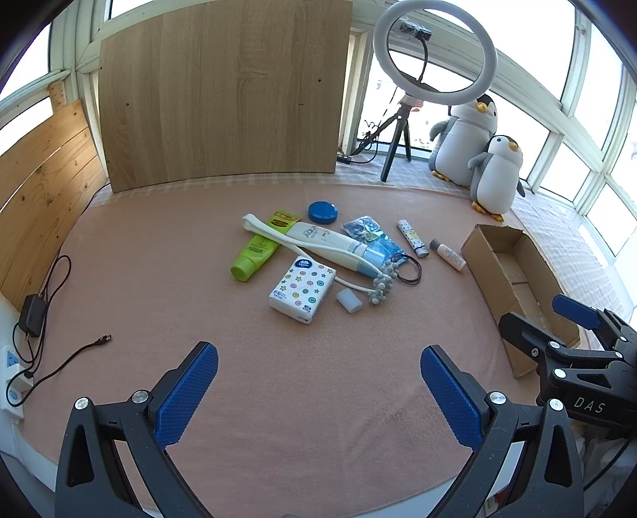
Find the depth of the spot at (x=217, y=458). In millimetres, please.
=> About 176 mm
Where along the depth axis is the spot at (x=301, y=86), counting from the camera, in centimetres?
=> About 37.9 cm
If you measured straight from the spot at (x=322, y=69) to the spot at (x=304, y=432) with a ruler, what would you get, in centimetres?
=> About 57.5 cm
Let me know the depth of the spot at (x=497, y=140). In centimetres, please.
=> About 41.0 cm
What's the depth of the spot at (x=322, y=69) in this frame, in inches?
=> About 14.2 in
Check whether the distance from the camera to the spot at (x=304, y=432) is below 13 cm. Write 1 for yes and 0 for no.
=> 0
